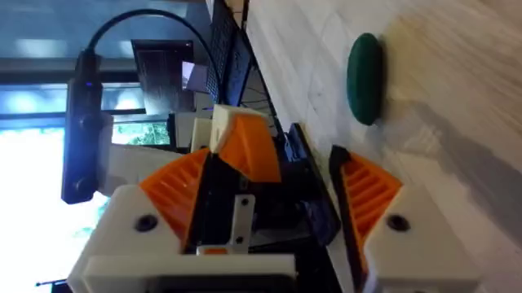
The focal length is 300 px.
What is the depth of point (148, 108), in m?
2.11
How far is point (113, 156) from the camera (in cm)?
30.6
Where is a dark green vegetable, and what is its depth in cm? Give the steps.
Position in the image: (364, 77)
Edges: (366, 32), (366, 124)
Apparent size = 124 - 32 = 92 px
Real size ~ 9.0 cm
Distance = focal length * real size / apparent size = 300 * 9.0 / 92 = 29.3 cm
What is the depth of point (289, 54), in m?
0.54
